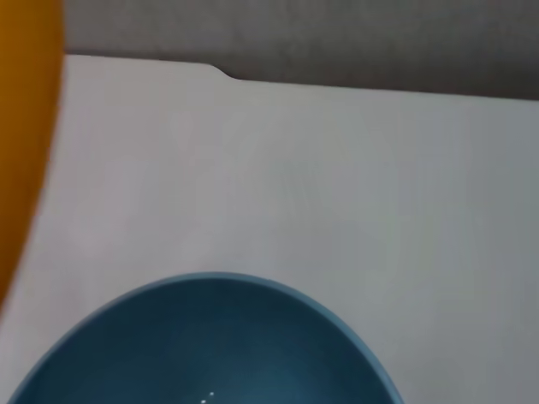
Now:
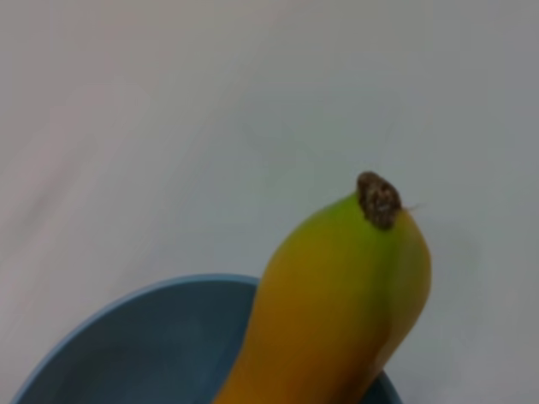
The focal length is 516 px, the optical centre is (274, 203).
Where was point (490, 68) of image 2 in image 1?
[450, 174]
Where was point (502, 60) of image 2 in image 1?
[460, 168]
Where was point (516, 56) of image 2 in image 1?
[471, 166]
